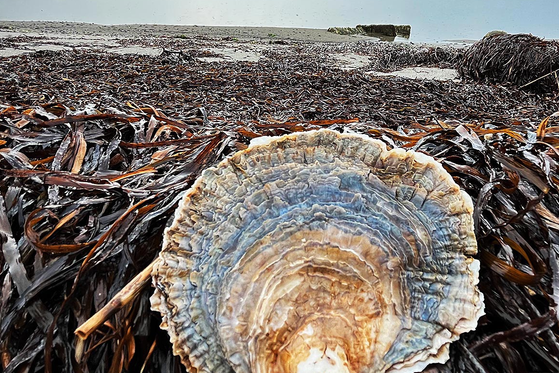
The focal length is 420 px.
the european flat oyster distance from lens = 11.9 cm
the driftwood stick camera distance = 11.1 cm
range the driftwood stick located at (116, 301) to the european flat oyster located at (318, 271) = 5.5 cm
